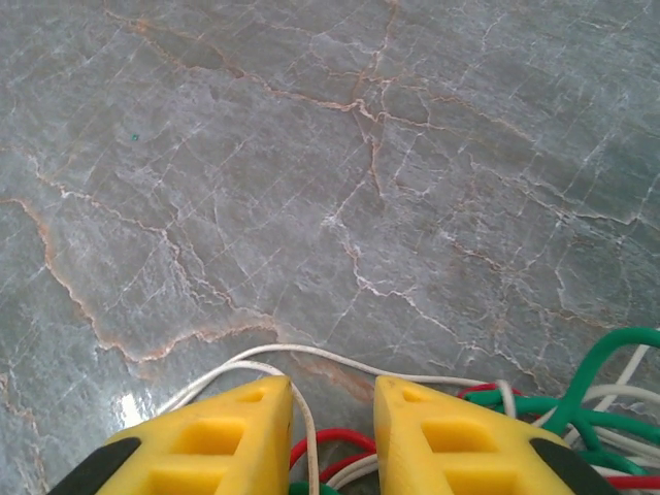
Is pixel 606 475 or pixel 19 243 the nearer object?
pixel 606 475

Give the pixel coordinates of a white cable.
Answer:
(309, 422)

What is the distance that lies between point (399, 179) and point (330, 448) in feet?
0.296

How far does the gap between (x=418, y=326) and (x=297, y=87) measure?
0.111m

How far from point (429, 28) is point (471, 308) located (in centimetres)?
12.7

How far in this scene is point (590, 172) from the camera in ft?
0.454

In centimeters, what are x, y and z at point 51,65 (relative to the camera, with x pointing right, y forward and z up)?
(-13.7, 19.4, 8.7)

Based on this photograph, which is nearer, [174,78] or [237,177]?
[237,177]

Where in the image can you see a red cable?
(332, 437)

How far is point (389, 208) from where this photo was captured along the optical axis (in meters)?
0.141

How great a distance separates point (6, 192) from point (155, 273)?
81mm

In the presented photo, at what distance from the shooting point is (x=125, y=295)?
138 millimetres

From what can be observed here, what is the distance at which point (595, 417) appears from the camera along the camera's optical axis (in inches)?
4.06

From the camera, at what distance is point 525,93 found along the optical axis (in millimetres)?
156

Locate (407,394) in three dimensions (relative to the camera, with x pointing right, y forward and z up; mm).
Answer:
(15, 81, -30)

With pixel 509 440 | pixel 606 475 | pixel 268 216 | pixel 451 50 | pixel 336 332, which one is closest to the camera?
pixel 509 440

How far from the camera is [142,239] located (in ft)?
0.481

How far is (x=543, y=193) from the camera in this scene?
137 millimetres

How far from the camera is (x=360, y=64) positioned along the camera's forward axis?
6.76 inches
